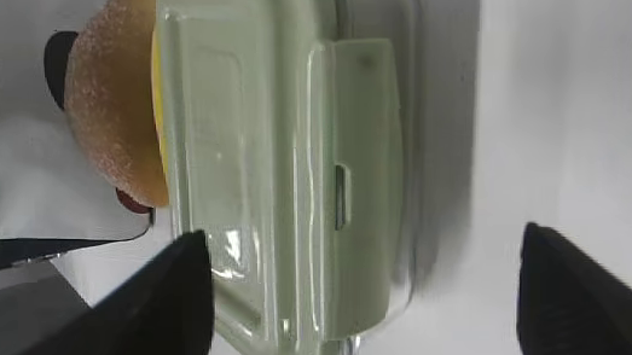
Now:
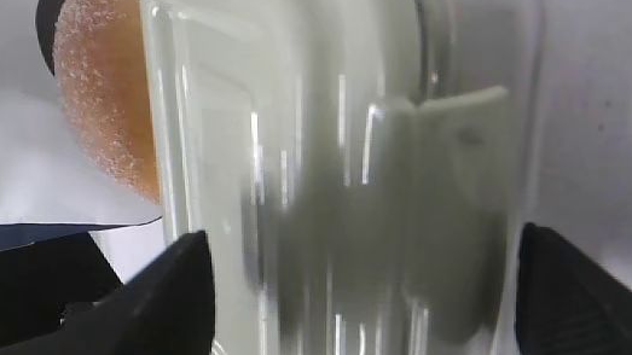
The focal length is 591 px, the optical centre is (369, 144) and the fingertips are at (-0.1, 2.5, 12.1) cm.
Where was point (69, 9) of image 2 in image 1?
[81, 41]
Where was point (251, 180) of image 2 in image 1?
[236, 117]
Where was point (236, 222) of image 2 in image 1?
[226, 149]
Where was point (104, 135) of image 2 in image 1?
[108, 139]
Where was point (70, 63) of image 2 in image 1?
[83, 82]
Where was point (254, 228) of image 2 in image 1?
[239, 151]
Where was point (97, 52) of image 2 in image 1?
[104, 72]
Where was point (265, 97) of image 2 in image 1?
[246, 56]
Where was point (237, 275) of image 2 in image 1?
[227, 197]
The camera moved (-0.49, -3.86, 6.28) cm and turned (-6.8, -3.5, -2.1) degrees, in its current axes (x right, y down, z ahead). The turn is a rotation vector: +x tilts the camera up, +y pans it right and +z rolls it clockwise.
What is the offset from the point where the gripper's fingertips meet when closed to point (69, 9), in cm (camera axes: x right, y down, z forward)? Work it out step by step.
Same point in image 1: (81, 41)
Lens distortion: small
Without the rotation = (81, 41) rotated by (6.8, 3.5, 2.1) degrees = (122, -39)
Disparity in x = 122 − 69 = 53 px
Pixels from centre = 122 − 369 = -247 px
Depth = (focal length × move right − pixels from centre × move ahead) ÷ disparity = (591 × (-0.49) − (-247) × 6.28) ÷ 53 = (-289.59 − (-1551.16)) ÷ 53 = 1261.57 ÷ 53 = 23.8 cm
Right of the camera ≈ -11.9 cm
Down from the camera ≈ -5.4 cm
From the fingertips = (right, down, depth) − fingertips = (-11.9, -5.4, 23.8) − (-0.1, 2.5, 12.1) = (-11.8, -7.9, 11.7) cm
Is that point where the fingertips would close? no
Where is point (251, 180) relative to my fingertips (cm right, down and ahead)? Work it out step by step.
Same point in image 1: (236, 117)
Lens distortion: small
Without the rotation = (236, 117) rotated by (6.8, 3.5, 2.1) degrees = (274, 42)
Disparity in y = 42 − 180 = -138 px
Pixels from centre = 42 − 144 = -102 px
Depth = (focal length × move down − pixels from centre × move ahead) ÷ disparity = (591 × (-3.86) − (-102) × 6.28) ÷ (-138) = (-2281.26 − (-640.56)) ÷ (-138) = -1640.7 ÷ (-138) = 11.9 cm
Right of the camera = (x − centre x) × depth ÷ focal length = (251 − 369) × 11.9 ÷ 591 = -2.4 cm
Down from the camera = (y − centre y) × depth ÷ focal length = (180 − 144) × 11.9 ÷ 591 = 0.7 cm
From the fingertips = (right, down, depth) − fingertips = (-2.4, 0.7, 11.9) − (-0.1, 2.5, 12.1) = (-2.3, -1.8, -0.2) cm
Is that point where the fingertips would close? maybe
